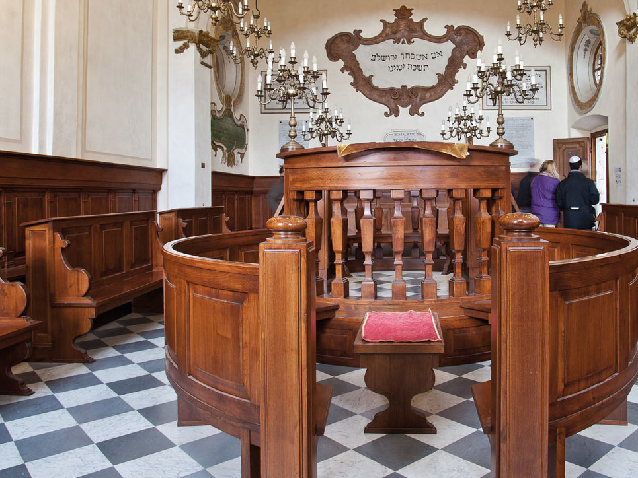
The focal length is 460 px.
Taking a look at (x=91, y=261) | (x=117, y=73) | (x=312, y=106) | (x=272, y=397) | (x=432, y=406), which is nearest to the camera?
(x=272, y=397)

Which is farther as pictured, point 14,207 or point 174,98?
point 174,98

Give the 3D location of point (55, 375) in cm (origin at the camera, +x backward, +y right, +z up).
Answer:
(-351, -173, -89)

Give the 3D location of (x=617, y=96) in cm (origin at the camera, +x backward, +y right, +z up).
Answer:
(-720, 519, 248)

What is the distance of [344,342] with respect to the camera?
9.95ft

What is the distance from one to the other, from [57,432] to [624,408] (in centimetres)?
288

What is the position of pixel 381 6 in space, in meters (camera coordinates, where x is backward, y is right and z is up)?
(-10.75, 1.56, 5.73)

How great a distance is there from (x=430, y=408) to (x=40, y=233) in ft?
9.90

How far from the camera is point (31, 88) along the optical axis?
5105 mm

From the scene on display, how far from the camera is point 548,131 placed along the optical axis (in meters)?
10.1

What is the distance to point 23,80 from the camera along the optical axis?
5.02 meters

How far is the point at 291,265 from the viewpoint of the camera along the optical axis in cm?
140

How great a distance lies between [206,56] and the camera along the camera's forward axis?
7.34 m

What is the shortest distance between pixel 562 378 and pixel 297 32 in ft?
37.2

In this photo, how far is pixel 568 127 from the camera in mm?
9880

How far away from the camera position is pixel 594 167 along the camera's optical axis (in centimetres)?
944

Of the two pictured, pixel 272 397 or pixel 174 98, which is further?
pixel 174 98

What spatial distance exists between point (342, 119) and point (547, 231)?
803cm

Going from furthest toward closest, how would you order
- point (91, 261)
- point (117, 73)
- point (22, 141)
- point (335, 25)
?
point (335, 25), point (117, 73), point (22, 141), point (91, 261)

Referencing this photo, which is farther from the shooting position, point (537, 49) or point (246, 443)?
point (537, 49)

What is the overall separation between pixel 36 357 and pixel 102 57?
13.0 feet

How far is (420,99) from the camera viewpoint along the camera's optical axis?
421 inches

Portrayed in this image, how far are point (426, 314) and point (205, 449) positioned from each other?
4.14 ft
